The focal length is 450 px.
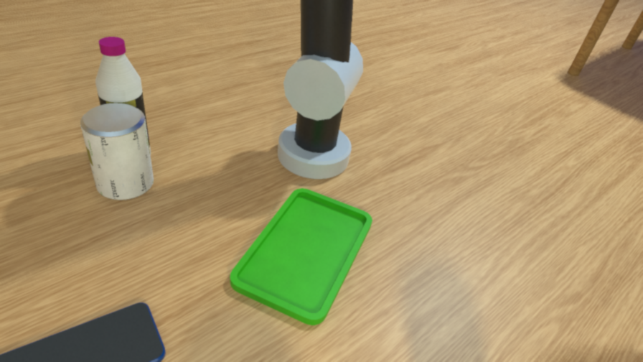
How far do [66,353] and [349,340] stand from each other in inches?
11.01

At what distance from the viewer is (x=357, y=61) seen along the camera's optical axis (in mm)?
636

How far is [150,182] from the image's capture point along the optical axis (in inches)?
24.20

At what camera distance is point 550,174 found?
780mm

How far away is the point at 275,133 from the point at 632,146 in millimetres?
715

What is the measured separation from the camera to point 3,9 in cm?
99.9

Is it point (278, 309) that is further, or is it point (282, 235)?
point (282, 235)

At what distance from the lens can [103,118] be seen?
21.63 inches

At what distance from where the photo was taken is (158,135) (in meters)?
0.720

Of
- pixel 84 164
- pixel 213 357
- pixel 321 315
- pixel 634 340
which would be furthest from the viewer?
pixel 84 164

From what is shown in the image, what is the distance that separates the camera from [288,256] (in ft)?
1.834

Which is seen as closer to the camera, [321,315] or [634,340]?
[321,315]

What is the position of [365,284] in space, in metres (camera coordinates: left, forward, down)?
(-0.054, 0.546, 0.126)

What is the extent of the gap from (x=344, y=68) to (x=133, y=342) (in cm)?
40.8

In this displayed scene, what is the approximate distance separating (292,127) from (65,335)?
1.393 feet

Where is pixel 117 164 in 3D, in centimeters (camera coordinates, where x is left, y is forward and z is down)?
(25.4, 55.7, -2.1)

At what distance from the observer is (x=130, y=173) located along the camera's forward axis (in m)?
0.574

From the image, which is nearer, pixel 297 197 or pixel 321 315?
pixel 321 315

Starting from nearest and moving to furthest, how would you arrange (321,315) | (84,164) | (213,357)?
(213,357) < (321,315) < (84,164)

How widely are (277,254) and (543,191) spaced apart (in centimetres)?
46.6

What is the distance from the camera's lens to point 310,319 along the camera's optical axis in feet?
1.596

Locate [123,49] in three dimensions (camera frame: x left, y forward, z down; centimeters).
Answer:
(25.1, 56.7, -16.7)

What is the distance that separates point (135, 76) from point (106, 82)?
0.125ft
